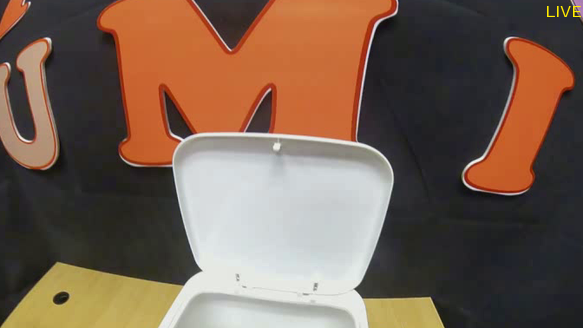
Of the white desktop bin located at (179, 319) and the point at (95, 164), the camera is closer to the white desktop bin located at (179, 319).
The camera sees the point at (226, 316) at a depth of 31cm.
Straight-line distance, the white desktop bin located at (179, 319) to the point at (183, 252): 25cm.
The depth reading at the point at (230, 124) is 33cm.
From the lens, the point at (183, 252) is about 48cm away.
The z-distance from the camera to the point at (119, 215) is 43cm.
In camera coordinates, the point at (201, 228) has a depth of 28cm.
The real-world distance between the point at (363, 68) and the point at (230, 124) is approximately 17cm.
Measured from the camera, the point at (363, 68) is 29cm away.
